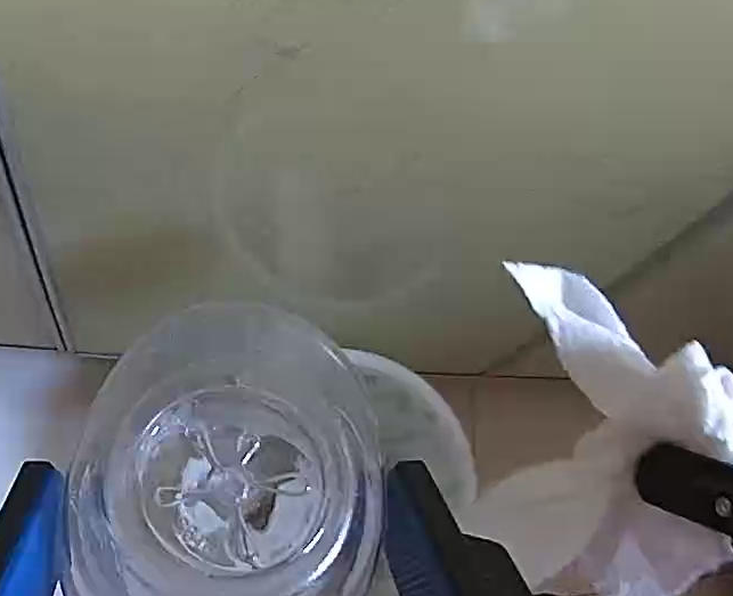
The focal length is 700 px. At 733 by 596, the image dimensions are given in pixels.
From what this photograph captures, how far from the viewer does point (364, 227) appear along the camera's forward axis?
1.250ft

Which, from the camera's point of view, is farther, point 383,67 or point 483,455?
point 483,455

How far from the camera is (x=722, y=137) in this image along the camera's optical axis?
30.5 cm

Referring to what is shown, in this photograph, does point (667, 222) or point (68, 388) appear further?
point (68, 388)

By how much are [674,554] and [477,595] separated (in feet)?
0.267

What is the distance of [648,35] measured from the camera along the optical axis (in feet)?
0.791

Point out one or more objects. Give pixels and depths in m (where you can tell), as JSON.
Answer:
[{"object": "small white bin", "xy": [437, 435], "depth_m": 0.469}, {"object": "clear plastic bottle", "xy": [226, 595]}, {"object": "paper towel", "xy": [625, 390]}]

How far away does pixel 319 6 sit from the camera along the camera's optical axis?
225 millimetres

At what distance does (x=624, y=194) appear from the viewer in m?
0.356

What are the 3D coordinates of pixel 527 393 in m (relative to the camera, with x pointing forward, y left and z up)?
(0.626, -0.148, -0.085)

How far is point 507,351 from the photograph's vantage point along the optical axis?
57.6cm

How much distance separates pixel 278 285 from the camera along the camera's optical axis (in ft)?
1.472

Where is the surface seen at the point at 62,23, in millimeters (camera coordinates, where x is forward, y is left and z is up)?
(218, 104, 98)

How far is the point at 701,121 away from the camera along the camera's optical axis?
29.2 centimetres

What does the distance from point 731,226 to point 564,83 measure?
192 mm

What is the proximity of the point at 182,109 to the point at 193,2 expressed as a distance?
0.211 ft

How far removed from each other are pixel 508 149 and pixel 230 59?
13.5 centimetres
